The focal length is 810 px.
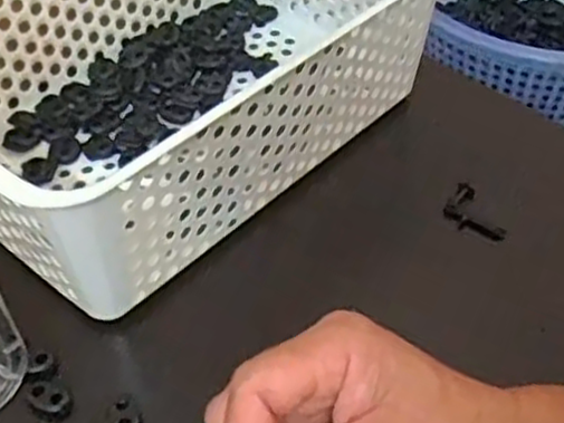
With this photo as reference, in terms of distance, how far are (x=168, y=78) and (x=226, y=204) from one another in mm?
148

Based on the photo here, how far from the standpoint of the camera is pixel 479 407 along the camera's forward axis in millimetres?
300

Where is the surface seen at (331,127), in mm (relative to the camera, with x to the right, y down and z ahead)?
(30, -51, 484)

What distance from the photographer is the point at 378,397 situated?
0.942 feet

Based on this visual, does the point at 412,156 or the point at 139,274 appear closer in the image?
the point at 139,274

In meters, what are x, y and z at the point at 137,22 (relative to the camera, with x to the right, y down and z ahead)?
(-0.101, -0.134, 0.577)

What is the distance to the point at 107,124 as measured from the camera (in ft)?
1.729

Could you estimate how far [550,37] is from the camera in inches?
28.15

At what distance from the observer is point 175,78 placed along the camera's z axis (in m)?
0.551

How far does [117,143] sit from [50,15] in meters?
0.093

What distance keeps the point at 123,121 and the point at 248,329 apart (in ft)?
0.543

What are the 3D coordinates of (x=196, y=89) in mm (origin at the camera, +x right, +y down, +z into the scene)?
(-57, -81, 541)

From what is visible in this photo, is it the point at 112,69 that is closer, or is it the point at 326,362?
the point at 326,362

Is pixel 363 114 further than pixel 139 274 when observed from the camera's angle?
Yes

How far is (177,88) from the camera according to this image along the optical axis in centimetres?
54.2

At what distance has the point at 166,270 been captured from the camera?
435 mm

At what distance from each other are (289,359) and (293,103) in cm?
17.2

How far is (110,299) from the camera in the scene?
410mm

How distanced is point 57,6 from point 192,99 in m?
0.102

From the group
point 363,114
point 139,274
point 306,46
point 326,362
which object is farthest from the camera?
point 306,46

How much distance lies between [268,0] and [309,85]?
0.218 metres

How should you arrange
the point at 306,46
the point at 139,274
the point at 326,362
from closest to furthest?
the point at 326,362 → the point at 139,274 → the point at 306,46

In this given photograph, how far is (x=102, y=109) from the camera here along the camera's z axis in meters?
0.534
